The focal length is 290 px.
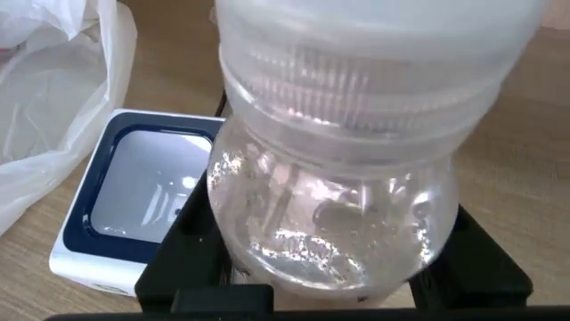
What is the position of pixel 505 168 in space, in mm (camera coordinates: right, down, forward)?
(187, 8, 242)

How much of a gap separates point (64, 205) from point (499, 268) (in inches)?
11.22

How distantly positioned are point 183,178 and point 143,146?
0.117 feet

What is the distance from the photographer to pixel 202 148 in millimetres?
189

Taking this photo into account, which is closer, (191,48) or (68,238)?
(68,238)

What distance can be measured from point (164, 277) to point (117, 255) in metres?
0.110

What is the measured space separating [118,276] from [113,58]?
0.171 metres

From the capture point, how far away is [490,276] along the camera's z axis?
2.70 inches

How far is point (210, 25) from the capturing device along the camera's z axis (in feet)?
1.164

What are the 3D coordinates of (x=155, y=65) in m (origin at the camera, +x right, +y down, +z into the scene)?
(-0.144, -0.105, 0.325)

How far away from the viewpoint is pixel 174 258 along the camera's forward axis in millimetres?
76

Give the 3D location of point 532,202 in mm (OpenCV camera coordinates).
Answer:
(197, 35, 227)

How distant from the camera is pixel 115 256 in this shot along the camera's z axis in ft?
0.516

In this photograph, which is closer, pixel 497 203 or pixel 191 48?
pixel 497 203

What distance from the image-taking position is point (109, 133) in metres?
0.196

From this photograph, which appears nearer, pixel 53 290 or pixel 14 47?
pixel 53 290

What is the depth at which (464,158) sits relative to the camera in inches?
9.77

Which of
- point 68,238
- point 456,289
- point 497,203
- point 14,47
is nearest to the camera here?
point 456,289

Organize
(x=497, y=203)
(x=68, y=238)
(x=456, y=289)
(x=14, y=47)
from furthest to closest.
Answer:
(x=14, y=47), (x=497, y=203), (x=68, y=238), (x=456, y=289)

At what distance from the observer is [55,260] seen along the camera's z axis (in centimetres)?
15.5

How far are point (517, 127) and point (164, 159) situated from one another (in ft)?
0.987

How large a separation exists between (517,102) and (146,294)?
0.341m

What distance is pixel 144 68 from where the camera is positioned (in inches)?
12.73
